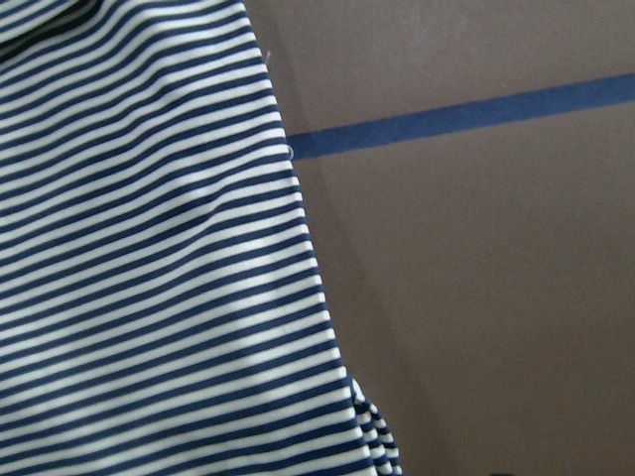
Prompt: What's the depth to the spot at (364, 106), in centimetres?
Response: 17.4 cm

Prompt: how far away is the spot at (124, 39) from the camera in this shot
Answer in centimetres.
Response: 17.8 cm

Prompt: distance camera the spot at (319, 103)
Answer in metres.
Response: 0.176 m

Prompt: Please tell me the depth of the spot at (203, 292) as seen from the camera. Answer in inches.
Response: 6.6 in

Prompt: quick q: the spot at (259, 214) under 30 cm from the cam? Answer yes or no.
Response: Yes

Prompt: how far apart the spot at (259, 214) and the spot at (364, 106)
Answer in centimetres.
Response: 5.7 cm

